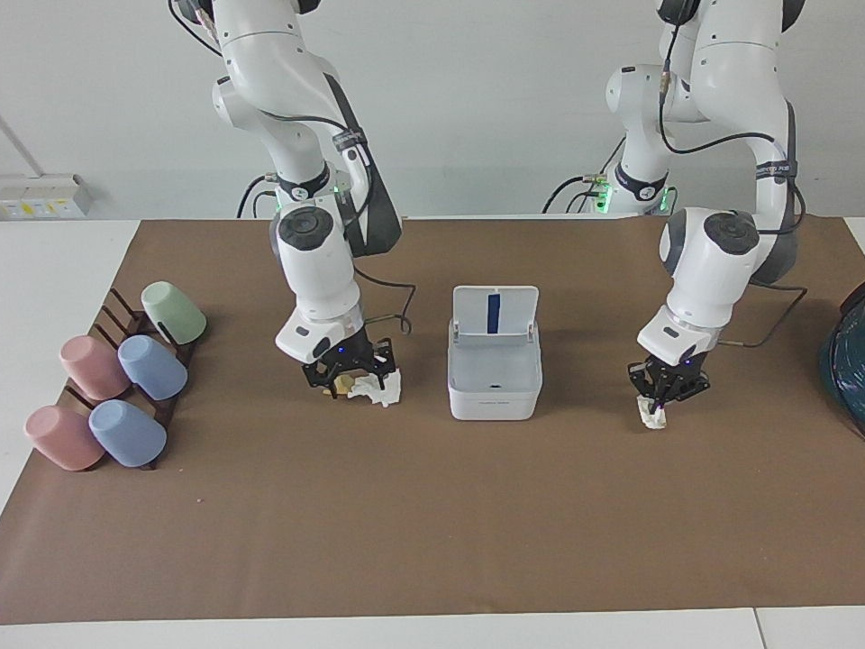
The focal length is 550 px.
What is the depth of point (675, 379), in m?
0.855
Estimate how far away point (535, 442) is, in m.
0.935
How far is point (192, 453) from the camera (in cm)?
91.1
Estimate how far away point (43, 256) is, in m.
1.152
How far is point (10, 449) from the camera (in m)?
0.903
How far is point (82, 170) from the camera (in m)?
1.843
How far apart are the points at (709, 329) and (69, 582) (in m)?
0.971
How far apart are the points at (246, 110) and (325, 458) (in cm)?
69.2
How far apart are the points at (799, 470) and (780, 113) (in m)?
0.567
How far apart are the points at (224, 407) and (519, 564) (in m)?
0.562
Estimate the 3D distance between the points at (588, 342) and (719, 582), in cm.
44.5
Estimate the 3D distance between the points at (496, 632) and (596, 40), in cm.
149.8
